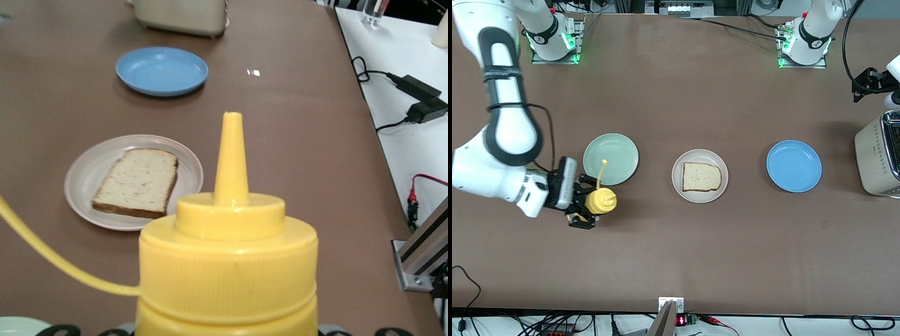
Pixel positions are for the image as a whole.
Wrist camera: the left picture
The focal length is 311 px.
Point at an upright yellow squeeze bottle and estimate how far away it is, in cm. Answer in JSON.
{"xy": [228, 272], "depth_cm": 7.8}
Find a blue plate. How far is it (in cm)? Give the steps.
Pixel: (162, 71)
Edge pixels: (116, 71), (208, 71)
Size in the image = 208 - 116 = 92 px
True size ≈ 19.7 cm
Depth = focal length × true size / size in the image = 311 × 19.7 / 92 = 66.6 cm
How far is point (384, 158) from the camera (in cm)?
63.5
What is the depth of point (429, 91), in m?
0.806
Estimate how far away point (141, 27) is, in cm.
86.6
